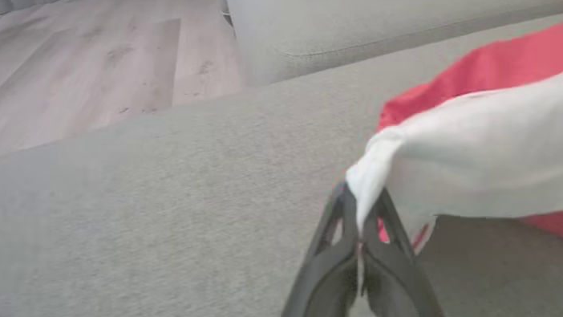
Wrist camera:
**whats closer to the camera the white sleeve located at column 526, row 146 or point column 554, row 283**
the white sleeve located at column 526, row 146

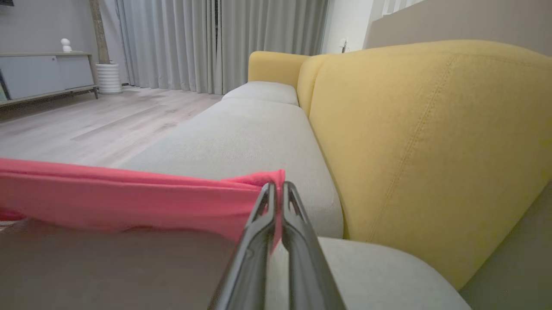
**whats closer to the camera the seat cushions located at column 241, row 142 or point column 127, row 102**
the seat cushions located at column 241, row 142

